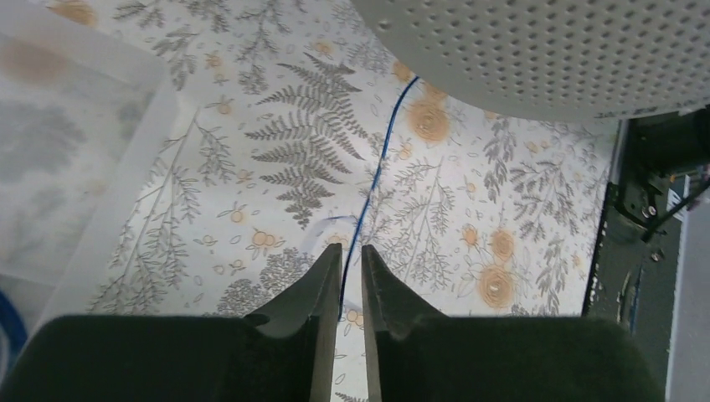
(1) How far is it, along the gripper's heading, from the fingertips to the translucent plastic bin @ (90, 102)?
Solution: Around 140 mm.
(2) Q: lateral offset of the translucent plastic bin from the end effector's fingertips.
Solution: Left: 191 mm.
